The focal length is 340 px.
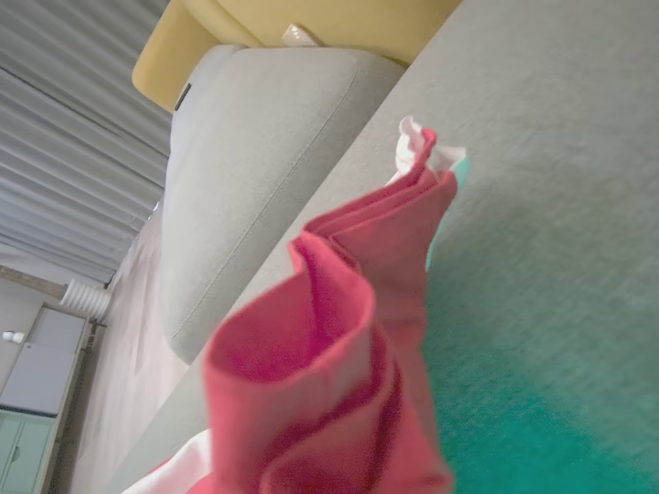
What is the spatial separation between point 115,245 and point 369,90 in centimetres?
382.6

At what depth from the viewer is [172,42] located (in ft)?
7.289

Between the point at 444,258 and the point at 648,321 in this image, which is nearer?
the point at 648,321

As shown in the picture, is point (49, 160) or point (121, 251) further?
point (121, 251)

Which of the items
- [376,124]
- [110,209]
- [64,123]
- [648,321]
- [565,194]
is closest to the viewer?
[648,321]

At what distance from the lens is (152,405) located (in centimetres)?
132.2

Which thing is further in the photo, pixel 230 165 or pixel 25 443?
pixel 25 443

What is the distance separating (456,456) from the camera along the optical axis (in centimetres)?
11.0

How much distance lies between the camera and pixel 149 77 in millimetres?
2301

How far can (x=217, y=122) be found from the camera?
2.610 feet

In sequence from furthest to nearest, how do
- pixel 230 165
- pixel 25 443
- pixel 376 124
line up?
pixel 25 443 → pixel 230 165 → pixel 376 124

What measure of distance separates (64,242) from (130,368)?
2.337 meters

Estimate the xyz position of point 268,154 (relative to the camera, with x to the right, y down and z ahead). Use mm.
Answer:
(-86, -130, 486)

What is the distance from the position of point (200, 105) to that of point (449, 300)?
1.234 metres

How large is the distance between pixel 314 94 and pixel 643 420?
0.479 metres

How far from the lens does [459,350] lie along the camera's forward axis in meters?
0.127

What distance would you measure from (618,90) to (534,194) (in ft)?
0.167

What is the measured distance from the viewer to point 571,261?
0.380 ft

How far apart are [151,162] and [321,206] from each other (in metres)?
3.556

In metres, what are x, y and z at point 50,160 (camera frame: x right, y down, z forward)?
(-2.485, -0.770, 2.988)

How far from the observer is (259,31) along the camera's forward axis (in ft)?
3.580

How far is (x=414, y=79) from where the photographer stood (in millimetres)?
278

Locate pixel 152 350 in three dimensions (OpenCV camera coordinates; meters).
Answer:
(-0.861, 0.506, 1.597)
